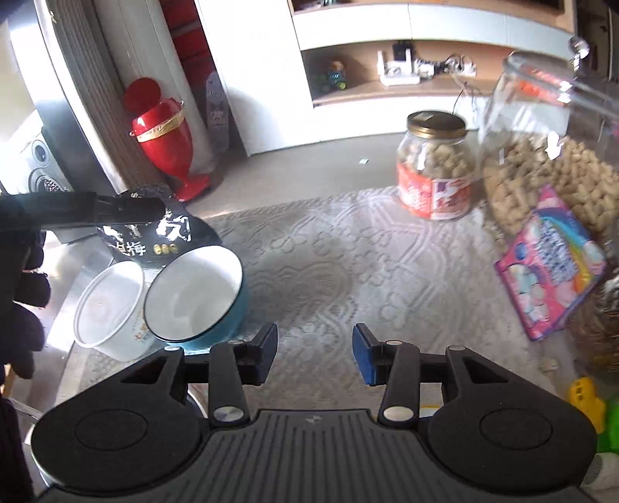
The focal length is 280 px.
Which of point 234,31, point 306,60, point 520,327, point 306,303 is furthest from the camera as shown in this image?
point 306,60

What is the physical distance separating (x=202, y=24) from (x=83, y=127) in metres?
0.791

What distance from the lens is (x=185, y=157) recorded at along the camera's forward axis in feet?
4.244

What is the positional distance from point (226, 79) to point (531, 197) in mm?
1541

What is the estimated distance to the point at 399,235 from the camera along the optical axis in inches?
15.99

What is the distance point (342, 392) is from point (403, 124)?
1556 mm

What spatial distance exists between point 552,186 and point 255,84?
1.494m

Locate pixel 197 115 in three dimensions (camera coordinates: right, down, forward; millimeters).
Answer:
(-679, -846, 1430)

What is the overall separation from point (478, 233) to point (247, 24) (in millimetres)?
1439

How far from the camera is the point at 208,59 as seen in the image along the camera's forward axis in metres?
1.290

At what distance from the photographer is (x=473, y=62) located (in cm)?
132.2

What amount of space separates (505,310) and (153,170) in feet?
5.551

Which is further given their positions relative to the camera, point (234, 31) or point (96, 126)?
point (234, 31)

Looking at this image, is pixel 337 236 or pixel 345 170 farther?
pixel 345 170

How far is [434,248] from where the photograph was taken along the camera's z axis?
374mm

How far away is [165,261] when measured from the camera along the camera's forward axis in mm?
423

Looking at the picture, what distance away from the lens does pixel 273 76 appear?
1278 millimetres

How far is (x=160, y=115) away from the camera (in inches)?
42.16

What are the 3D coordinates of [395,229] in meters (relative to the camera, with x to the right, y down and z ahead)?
(0.121, -0.047, 0.416)

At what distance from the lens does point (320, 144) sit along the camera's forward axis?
1.548 m

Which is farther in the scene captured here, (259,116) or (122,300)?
(259,116)

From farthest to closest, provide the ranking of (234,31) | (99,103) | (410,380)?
(234,31)
(99,103)
(410,380)

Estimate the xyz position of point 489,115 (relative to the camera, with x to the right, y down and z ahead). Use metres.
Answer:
(0.244, -0.202, 0.311)
